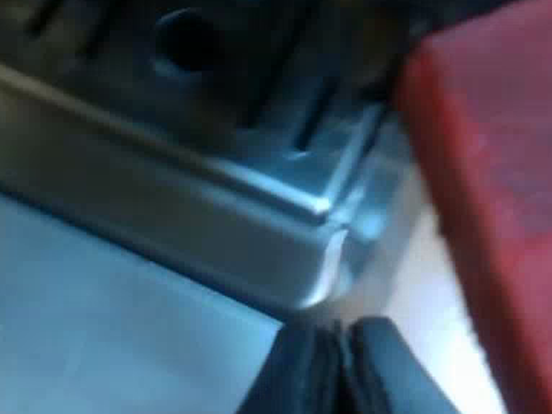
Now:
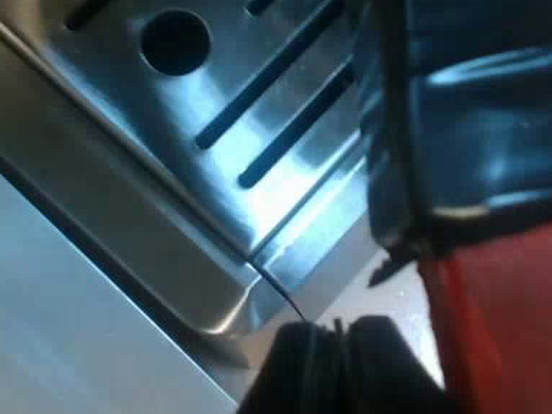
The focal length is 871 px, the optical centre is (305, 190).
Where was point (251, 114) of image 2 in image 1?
[281, 88]
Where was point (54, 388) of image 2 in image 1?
[176, 409]
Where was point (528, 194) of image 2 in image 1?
moved
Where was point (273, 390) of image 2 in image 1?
on the gripper
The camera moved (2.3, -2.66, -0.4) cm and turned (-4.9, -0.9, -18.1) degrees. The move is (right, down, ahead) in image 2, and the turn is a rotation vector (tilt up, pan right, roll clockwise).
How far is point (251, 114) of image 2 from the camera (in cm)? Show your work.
Same point in image 1: (281, 88)
Lens distortion: small
Without the rotation = (281, 88) rotated by (4.9, 0.9, 18.1) degrees = (339, 12)
Shift in y = 12 - 114 = -102 px
Pixels from centre = 12 - 190 = -178 px
Depth = (focal length * move down - pixels from centre * move ahead) / shift = (871 * (-2.66) - (-178) * (-0.4)) / (-102) = (-2316.86 - 71.2) / (-102) = -2388.06 / (-102) = 23.4 cm
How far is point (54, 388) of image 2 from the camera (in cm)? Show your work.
Same point in image 1: (176, 409)
Lens distortion: small
Without the rotation = (176, 409) rotated by (4.9, 0.9, 18.1) degrees = (143, 285)
Shift in y = 285 - 388 = -103 px
Pixels from centre = 285 - 190 = 95 px
Depth = (focal length * move down - pixels from centre * move ahead) / shift = (871 * (-2.66) - 95 * (-0.4)) / (-103) = (-2316.86 - (-38)) / (-103) = -2278.86 / (-103) = 22.1 cm
